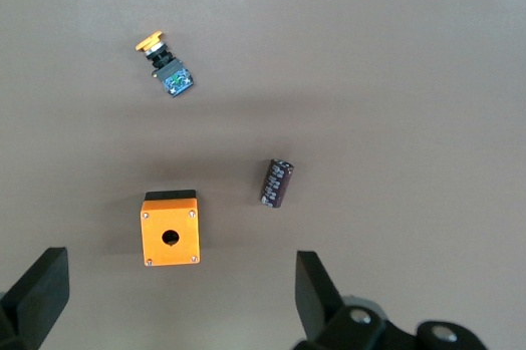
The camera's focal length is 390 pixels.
In the image, the sideways direction toward the orange box at <169, 231> for the gripper is left.
The displacement taking the orange box at <169, 231> to the orange-capped button at <165, 66>, expressed in the camera's left/right, up/down and forward/back, is 0.2 cm left, 21.4 cm up and 2.8 cm back.
